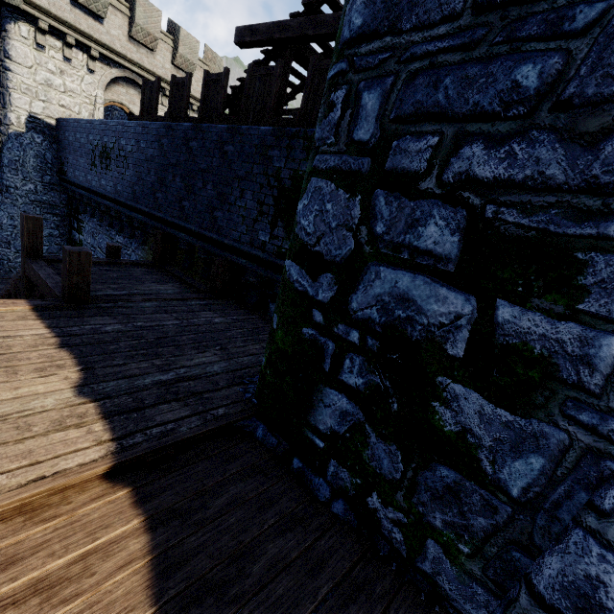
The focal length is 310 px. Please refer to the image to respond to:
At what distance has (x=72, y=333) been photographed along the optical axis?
177 inches

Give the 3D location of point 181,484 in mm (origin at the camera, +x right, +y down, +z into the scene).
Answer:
(-1132, 1609, 2775)

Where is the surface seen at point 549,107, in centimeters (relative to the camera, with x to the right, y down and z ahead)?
(142, -117, 180)

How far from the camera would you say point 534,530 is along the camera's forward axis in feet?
6.34

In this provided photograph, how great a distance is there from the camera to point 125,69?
52.8 feet

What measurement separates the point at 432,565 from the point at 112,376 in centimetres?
384

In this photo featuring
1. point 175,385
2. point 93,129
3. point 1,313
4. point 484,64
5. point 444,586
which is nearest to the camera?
point 484,64

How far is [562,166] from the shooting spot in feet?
5.82

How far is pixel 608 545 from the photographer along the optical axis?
1.55 m

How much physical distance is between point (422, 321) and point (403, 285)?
33 centimetres

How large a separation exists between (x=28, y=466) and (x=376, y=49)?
14.6 feet

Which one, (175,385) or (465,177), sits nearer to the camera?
(465,177)

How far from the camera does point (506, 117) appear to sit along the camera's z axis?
6.40 feet

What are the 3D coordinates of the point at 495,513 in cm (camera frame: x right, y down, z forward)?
(127, 140, 208)

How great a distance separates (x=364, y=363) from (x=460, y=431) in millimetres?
887

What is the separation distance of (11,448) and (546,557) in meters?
4.01

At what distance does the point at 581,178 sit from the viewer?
1721mm

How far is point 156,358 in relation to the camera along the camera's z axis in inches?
175

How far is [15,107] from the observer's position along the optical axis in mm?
13320

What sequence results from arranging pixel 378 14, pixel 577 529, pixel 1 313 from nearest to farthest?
pixel 577 529, pixel 378 14, pixel 1 313

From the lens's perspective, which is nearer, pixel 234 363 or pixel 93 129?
pixel 234 363

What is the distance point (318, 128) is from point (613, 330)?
9.36 ft

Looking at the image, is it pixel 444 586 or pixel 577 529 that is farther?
pixel 444 586
